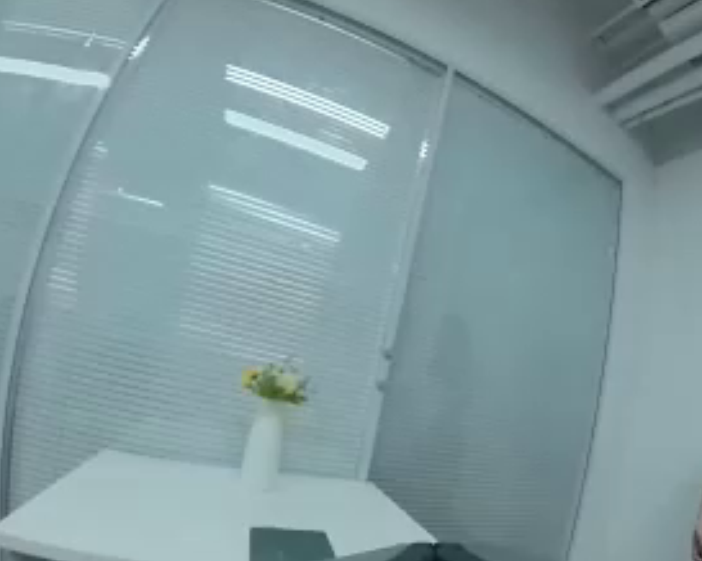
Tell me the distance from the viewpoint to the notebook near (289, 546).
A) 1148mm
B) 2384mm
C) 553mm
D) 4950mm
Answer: C)
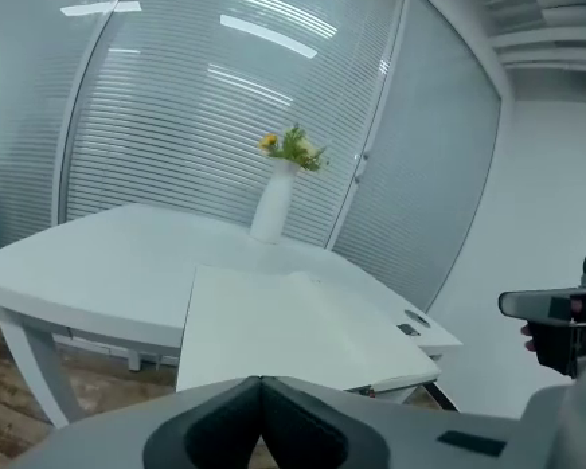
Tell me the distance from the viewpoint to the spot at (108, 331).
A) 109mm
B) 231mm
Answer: A)
